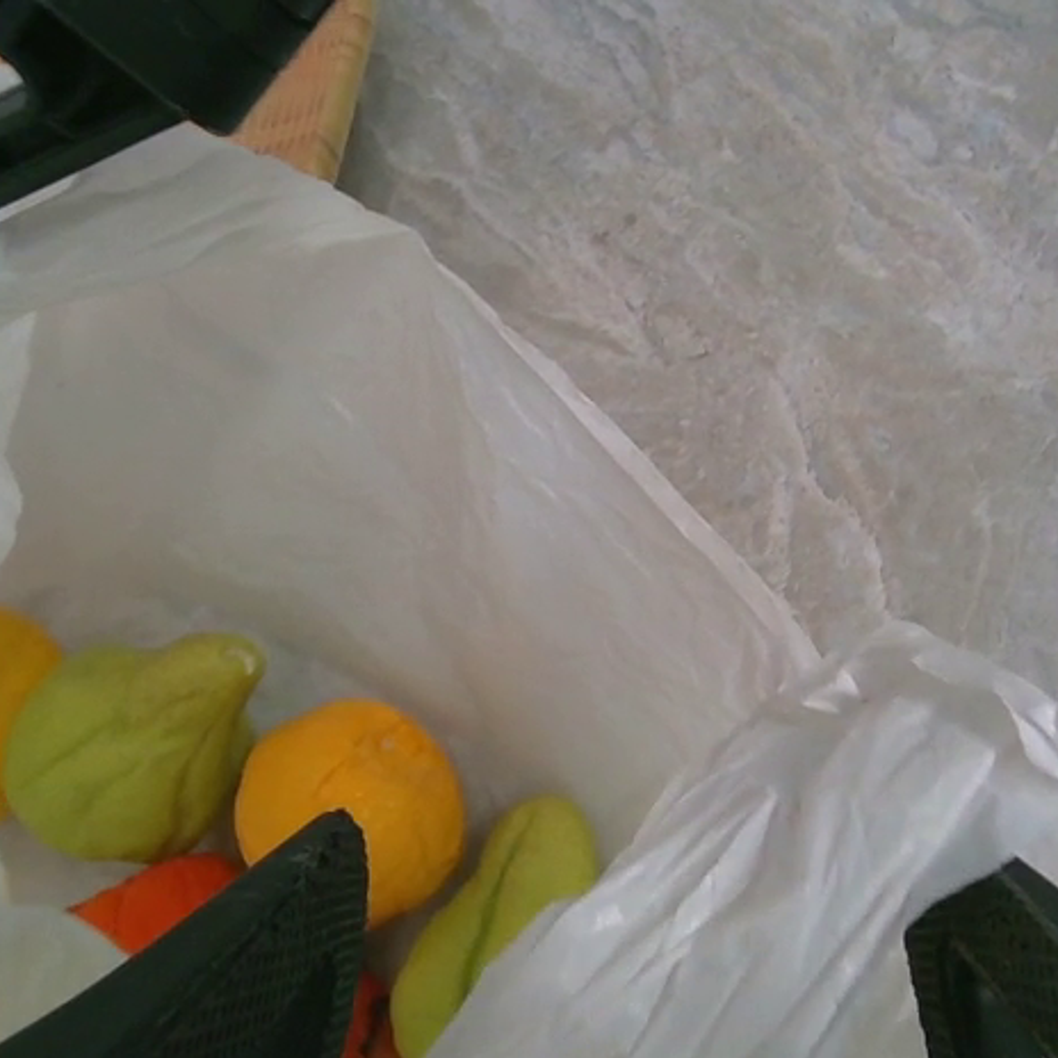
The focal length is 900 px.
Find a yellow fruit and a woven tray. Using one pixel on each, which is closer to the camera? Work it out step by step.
Yellow fruit: at (361, 758), depth ≈ 25.7 cm
Woven tray: at (299, 124), depth ≈ 36.2 cm
Compare the depths: 25.7 < 36.2
Answer: yellow fruit
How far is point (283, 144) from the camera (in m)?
0.365
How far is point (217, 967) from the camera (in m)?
0.070
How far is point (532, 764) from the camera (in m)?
0.299
